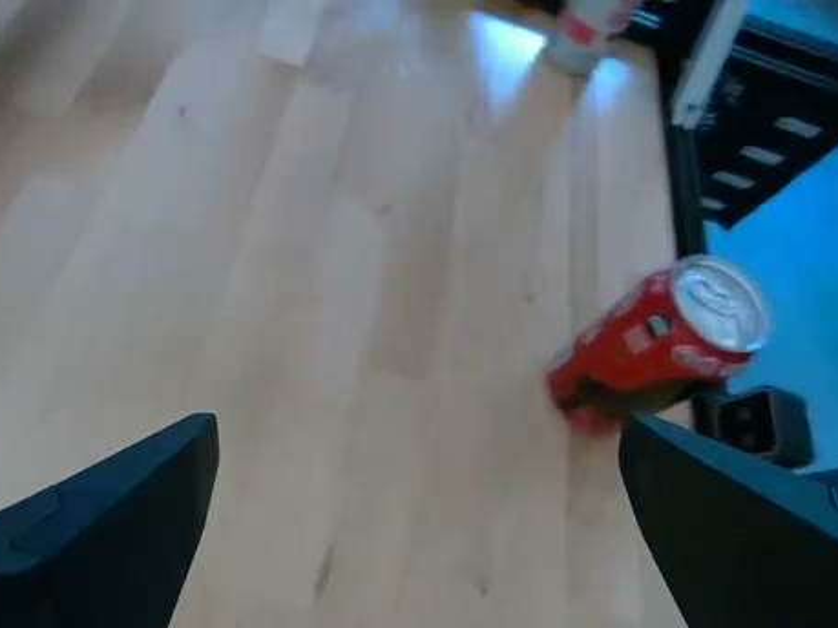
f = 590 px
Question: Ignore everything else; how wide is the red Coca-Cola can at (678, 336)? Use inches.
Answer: About 2.4 inches

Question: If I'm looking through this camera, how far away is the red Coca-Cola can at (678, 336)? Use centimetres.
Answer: About 28.3 centimetres

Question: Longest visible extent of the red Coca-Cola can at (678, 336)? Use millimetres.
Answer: About 125 millimetres

